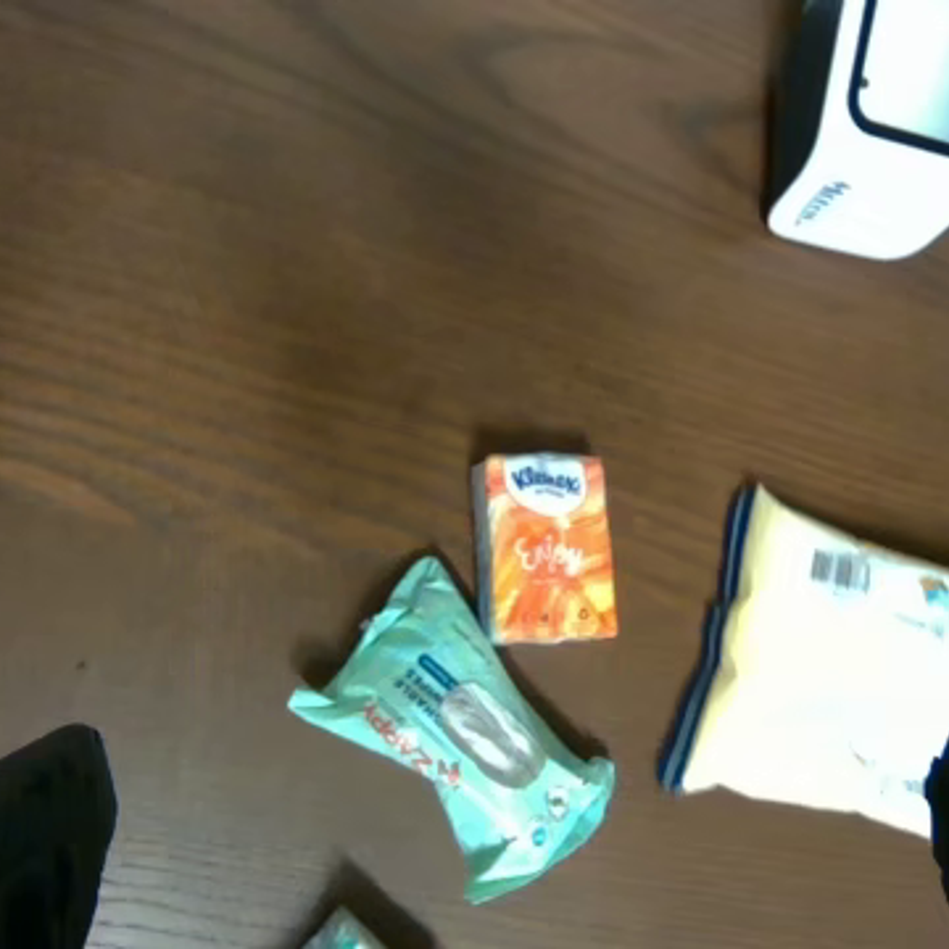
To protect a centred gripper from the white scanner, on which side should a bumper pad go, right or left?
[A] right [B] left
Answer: A
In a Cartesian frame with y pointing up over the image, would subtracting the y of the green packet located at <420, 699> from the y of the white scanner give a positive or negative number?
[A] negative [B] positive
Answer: B
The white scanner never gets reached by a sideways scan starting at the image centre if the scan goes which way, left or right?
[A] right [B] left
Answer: B
